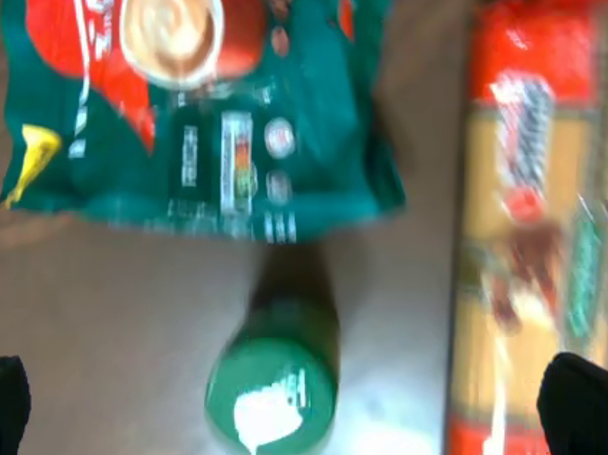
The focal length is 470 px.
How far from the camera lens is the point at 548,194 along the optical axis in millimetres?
250

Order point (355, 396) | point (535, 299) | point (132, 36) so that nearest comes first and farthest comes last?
point (132, 36), point (535, 299), point (355, 396)

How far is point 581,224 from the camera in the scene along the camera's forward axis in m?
0.252

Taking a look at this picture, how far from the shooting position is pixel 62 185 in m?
0.239

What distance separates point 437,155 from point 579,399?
21.3 centimetres

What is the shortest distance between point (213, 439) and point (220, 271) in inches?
4.91

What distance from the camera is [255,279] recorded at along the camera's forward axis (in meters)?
0.307

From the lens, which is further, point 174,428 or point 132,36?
point 174,428

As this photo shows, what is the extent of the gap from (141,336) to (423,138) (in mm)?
230

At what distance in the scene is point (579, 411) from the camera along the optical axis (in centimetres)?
8.4

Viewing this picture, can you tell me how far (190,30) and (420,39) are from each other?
0.133 m

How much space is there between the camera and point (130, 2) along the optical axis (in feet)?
0.699

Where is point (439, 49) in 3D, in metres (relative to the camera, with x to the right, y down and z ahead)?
(0.078, -0.103, 0.271)

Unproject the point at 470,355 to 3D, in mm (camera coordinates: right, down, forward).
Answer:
(98, 75, 276)

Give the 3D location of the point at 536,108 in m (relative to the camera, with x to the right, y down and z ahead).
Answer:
(0.121, -0.062, 0.245)

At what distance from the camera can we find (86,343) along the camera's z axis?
0.329 meters

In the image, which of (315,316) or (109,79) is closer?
(109,79)

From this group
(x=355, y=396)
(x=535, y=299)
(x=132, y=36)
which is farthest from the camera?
(x=355, y=396)

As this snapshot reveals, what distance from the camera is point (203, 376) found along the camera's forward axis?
1.061ft

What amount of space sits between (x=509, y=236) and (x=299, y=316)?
125mm

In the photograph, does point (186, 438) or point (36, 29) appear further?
point (186, 438)

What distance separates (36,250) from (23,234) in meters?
0.014

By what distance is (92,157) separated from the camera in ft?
0.765
